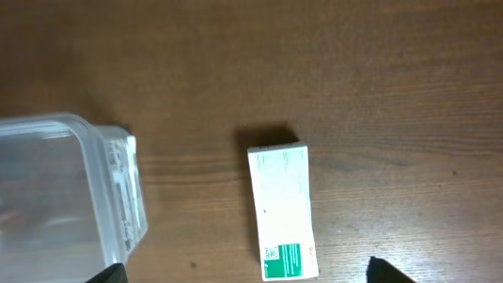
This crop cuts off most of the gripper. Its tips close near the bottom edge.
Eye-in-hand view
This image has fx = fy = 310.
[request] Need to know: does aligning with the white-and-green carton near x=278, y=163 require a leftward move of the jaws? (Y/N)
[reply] N
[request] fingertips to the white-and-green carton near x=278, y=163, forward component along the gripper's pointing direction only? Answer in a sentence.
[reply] Moving straight along its axis, the tool tip reaches the level of the white-and-green carton near x=278, y=163 after 16.6 centimeters.
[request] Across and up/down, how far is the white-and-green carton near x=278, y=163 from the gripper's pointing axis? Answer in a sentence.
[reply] Aligning the claw with the white-and-green carton near x=278, y=163 in the gripper's frame takes 3.6 centimeters to the right and 3.2 centimeters down.
